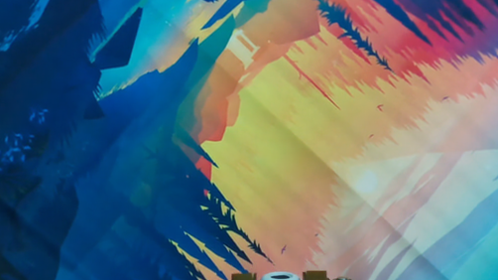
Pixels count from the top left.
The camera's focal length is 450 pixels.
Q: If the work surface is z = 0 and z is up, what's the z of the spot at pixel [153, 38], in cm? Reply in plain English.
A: Relative to the work surface, the height of the spot at pixel [153, 38] is 0.0 cm.
